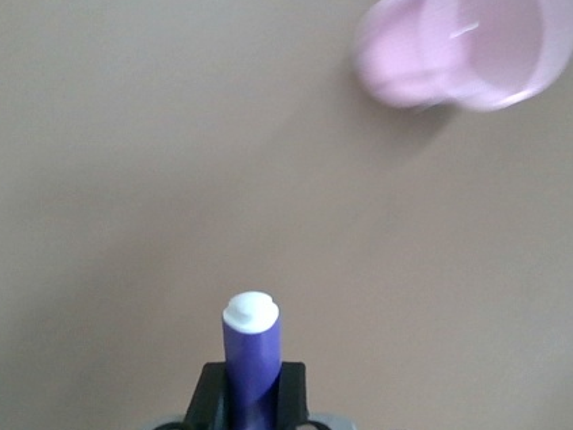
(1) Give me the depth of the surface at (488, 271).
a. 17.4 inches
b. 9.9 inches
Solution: a. 17.4 inches
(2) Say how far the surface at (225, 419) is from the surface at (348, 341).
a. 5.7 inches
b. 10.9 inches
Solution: b. 10.9 inches
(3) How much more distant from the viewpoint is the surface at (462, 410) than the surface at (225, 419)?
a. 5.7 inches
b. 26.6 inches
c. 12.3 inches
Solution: c. 12.3 inches
